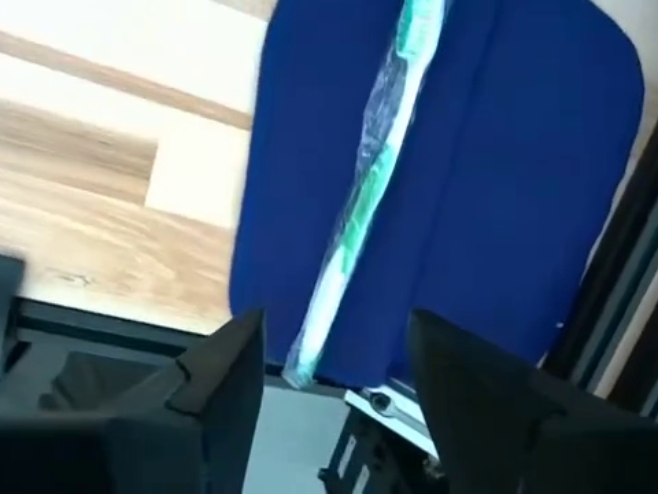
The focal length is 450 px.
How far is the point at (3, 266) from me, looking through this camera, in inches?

I'd say 6.8 inches.

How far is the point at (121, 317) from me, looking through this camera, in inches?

I'd say 7.7 inches.

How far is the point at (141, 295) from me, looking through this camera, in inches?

I'd say 7.6 inches.

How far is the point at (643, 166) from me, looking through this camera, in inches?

I'd say 8.8 inches.

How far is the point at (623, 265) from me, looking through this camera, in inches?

I'd say 8.9 inches.

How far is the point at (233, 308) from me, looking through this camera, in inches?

I'd say 8.1 inches.

